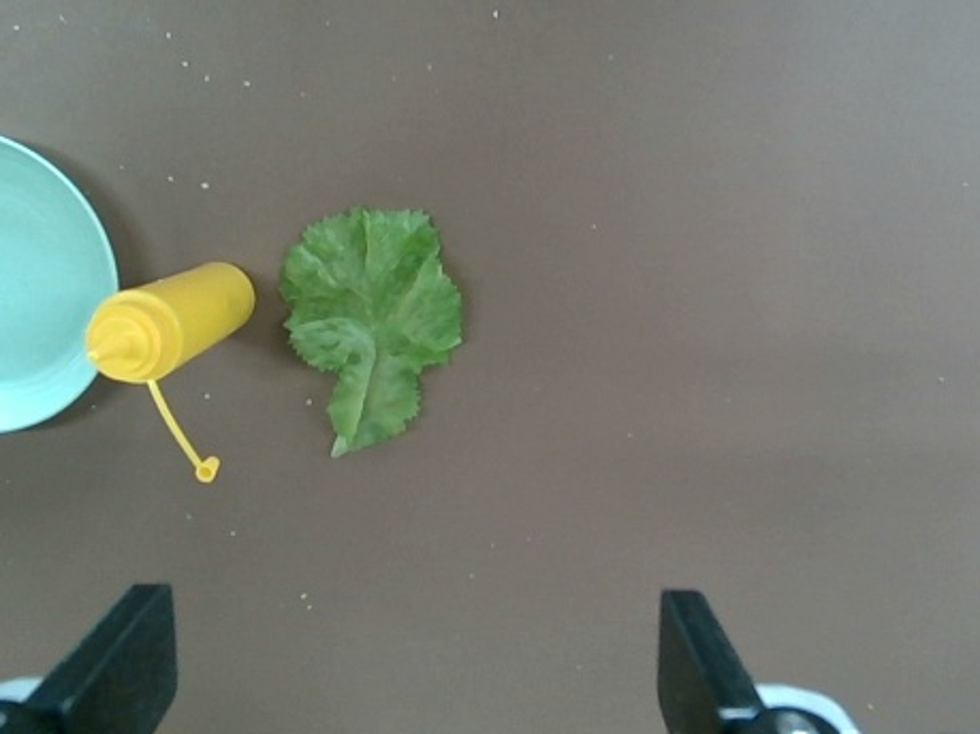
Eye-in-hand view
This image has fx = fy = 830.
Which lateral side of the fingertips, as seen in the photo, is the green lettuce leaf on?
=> left
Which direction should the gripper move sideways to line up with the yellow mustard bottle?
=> left
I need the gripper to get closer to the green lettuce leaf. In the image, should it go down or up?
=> up
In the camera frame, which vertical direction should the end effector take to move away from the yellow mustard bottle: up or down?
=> down
